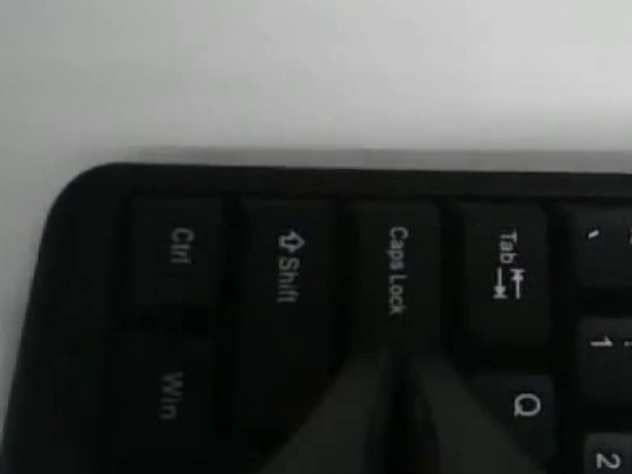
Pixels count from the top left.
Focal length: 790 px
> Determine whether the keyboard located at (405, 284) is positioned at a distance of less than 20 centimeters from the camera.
yes
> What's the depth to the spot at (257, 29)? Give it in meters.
That's 0.170 meters.
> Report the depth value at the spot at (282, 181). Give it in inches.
Its depth is about 5.7 inches.
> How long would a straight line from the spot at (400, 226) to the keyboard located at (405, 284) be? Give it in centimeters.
About 1.0 centimeters apart.
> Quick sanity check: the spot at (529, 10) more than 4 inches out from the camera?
yes
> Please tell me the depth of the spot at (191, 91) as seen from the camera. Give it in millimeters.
Approximately 168 millimeters.
